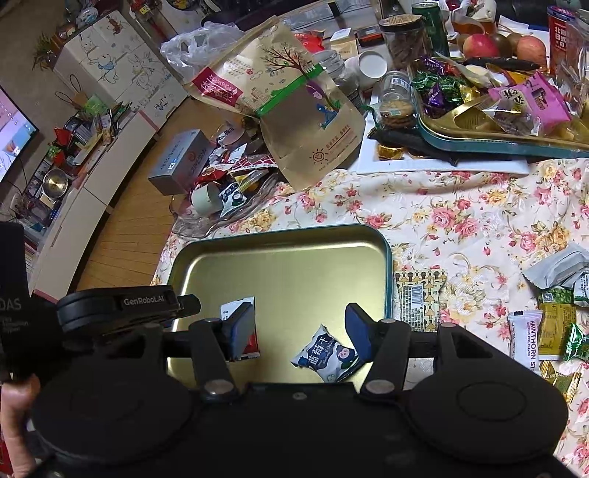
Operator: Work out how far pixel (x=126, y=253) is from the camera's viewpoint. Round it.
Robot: 1.18 meters.
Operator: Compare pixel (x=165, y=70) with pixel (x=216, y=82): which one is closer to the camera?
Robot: Pixel (x=216, y=82).
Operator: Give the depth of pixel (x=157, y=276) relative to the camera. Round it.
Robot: 0.42 meters.
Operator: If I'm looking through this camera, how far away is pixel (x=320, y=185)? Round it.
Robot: 0.37 meters.
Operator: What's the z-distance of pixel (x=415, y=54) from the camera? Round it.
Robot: 0.37 meters.
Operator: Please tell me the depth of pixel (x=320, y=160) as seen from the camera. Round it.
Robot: 0.36 meters.
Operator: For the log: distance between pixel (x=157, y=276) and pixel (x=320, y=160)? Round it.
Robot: 0.32 meters.
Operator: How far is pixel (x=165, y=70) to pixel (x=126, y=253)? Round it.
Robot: 1.83 meters.
